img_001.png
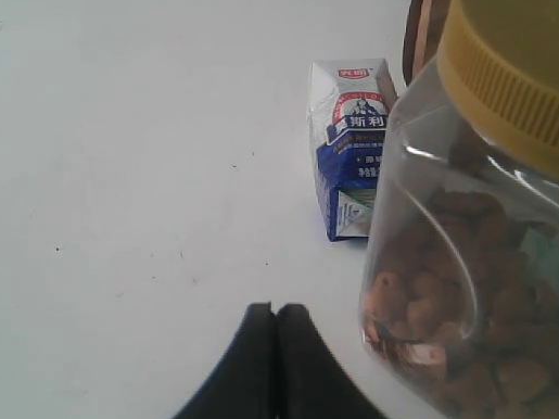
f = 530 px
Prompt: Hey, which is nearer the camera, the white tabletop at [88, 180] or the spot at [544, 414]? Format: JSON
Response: {"result": "spot at [544, 414]"}

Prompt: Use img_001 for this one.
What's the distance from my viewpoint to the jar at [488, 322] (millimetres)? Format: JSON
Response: {"result_mm": 158}

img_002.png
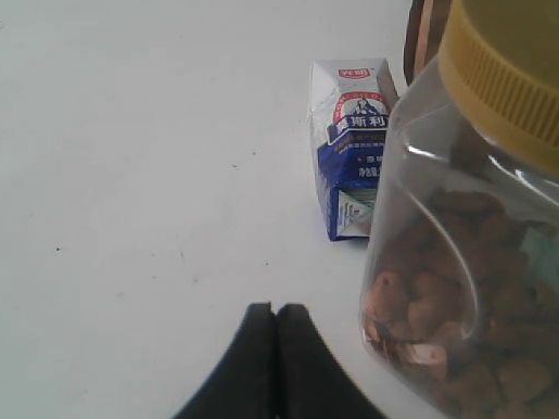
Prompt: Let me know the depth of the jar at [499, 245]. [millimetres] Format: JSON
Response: {"result_mm": 138}

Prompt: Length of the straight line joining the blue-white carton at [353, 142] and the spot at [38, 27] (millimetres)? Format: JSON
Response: {"result_mm": 318}

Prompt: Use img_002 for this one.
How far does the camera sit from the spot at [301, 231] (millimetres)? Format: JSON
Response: {"result_mm": 283}

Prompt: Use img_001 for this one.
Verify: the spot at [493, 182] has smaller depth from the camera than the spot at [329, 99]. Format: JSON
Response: {"result": true}

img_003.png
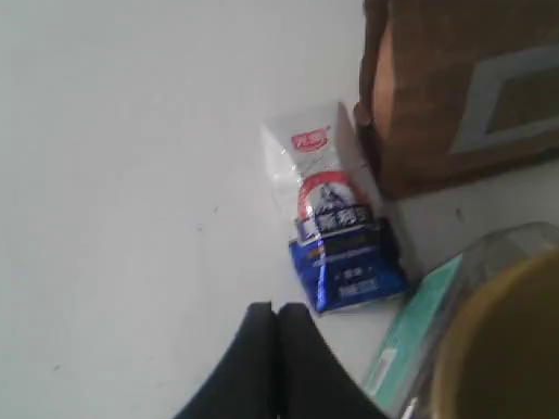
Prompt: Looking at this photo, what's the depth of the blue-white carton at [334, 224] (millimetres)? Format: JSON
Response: {"result_mm": 250}

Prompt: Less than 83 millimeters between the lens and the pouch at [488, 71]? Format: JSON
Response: {"result": false}

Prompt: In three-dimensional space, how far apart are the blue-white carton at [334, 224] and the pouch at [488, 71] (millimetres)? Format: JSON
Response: {"result_mm": 92}

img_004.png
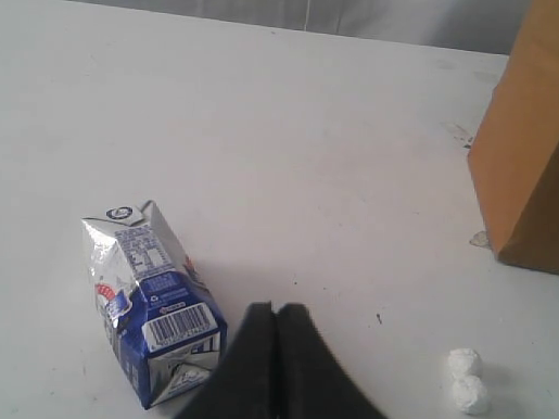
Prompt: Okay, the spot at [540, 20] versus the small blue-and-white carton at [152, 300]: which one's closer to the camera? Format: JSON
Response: {"result": "small blue-and-white carton at [152, 300]"}

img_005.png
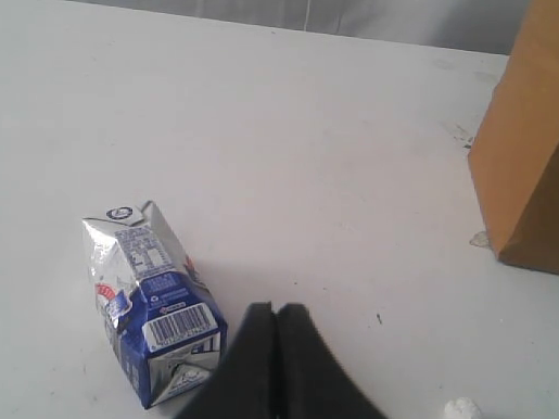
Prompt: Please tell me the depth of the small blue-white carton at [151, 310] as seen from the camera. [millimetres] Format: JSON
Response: {"result_mm": 247}

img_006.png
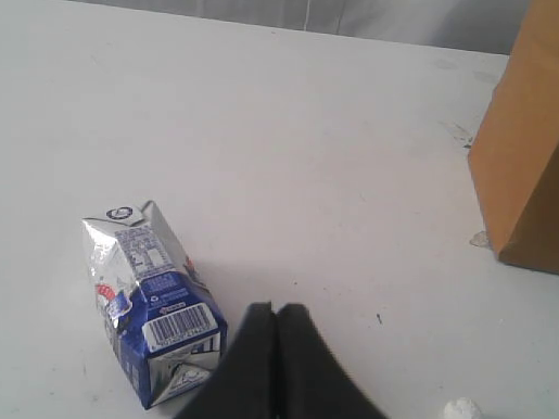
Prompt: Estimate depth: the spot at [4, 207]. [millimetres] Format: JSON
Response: {"result_mm": 359}

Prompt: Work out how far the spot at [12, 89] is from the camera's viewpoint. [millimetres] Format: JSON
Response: {"result_mm": 486}

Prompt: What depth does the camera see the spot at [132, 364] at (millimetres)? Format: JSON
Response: {"result_mm": 247}

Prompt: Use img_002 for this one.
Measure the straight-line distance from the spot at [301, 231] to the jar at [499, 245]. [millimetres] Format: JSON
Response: {"result_mm": 151}

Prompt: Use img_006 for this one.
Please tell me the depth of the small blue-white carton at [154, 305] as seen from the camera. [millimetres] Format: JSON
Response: {"result_mm": 249}

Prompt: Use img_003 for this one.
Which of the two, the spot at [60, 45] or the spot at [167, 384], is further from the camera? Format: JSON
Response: {"result": "spot at [60, 45]"}

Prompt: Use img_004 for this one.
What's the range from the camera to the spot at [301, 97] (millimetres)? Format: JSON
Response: {"result_mm": 558}

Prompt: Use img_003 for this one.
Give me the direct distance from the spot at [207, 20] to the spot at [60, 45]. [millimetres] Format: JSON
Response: {"result_mm": 99}

